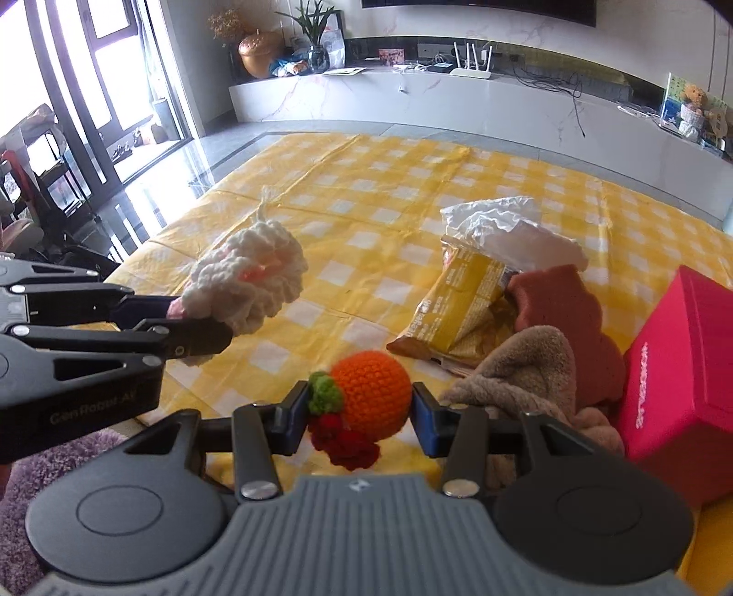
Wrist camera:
Depth of the spot at (173, 66) from the viewer? [m]
1.65 meters

Estimate the distance from the camera to the spot at (215, 74). [m]
1.89 meters

Between the spot at (226, 185) and the spot at (173, 66), what's the distance? [m]
2.13 meters

Estimate the camera's range to the spot at (148, 229). [m]
1.39 meters

i need the depth for the spot at (381, 43)
[m]
1.57 meters

How far away from the viewer does the spot at (294, 147) sit? [m]
0.61 meters

Is the spot at (226, 185) farther from the camera than the spot at (320, 231), or is it the other way around?
the spot at (226, 185)

How far do you reckon the spot at (320, 231) is from the spot at (294, 147)? [m]
0.31 meters

